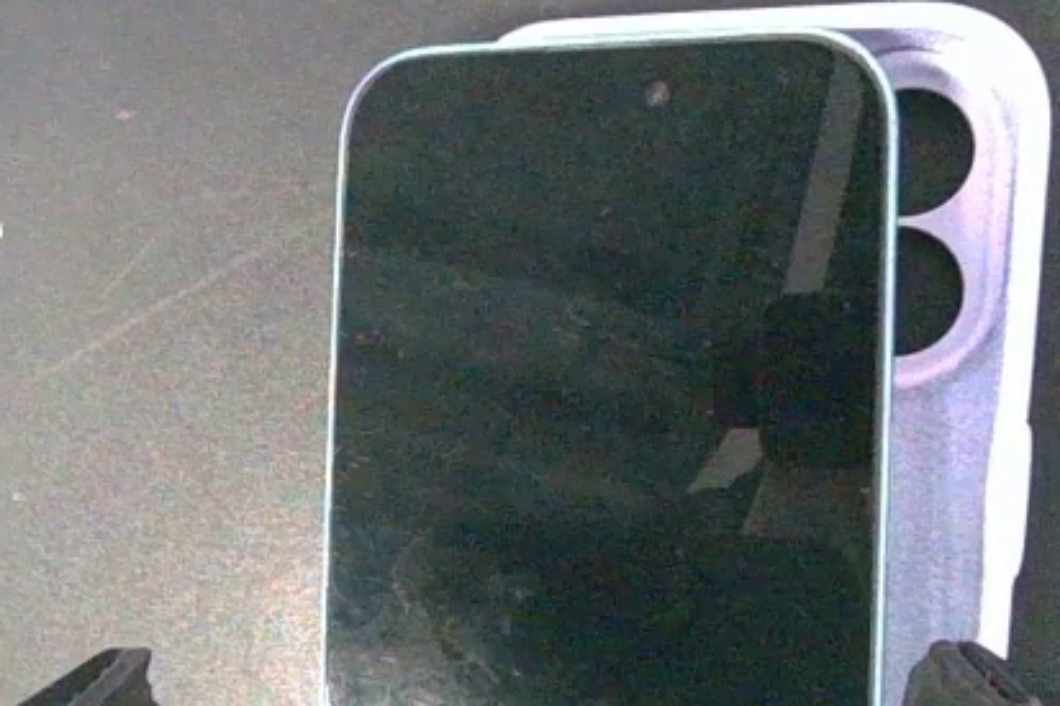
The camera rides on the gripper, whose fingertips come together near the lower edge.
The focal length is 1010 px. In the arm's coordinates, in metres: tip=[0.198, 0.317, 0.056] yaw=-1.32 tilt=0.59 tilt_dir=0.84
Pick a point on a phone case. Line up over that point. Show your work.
Phone case: at (958, 509)
Going straight down, the gripper lands at: (614, 638)
Gap right in the picture ~ 0.039 m
Gap up in the picture ~ 0.014 m
Picture right, in the arm's axes = (cos(yaw), sin(yaw)) = (cos(-1.32), sin(-1.32)) = (0.248, -0.969)
Picture up, in the arm's axes = (-sin(yaw), cos(yaw)) = (0.969, 0.248)
Move = gap right * picture right + gap up * picture up = 0.039 * (0.248, -0.969) + 0.014 * (0.969, 0.248) = (0.023, -0.034) m
New position = tip + move = (0.198, 0.317) + (0.023, -0.034) = (0.221, 0.283) m
Length of the move = sqrt(0.023**2 + (-0.034)**2) = 0.041 m
Lined up before the move (within 0.02 m)? 0.041 >= 0.02, so no
